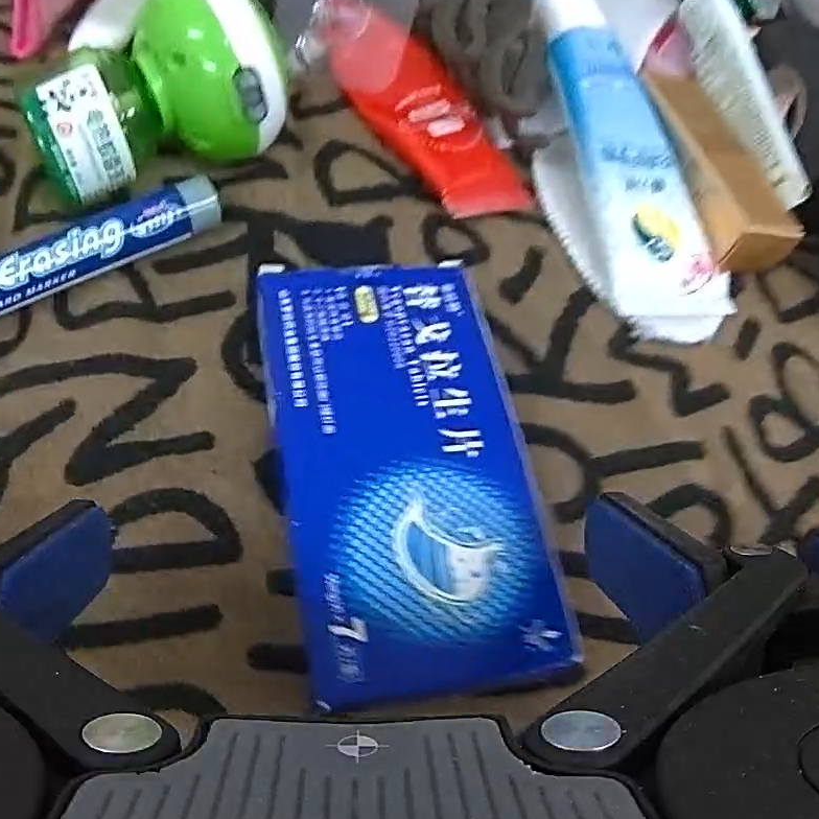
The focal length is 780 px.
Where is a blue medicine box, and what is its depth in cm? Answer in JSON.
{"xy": [421, 550], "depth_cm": 16.0}
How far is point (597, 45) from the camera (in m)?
0.264
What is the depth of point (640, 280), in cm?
23.2
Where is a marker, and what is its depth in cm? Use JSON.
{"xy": [113, 238], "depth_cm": 21.1}
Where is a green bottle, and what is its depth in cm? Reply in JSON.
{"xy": [201, 83], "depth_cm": 21.5}
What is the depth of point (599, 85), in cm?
25.8
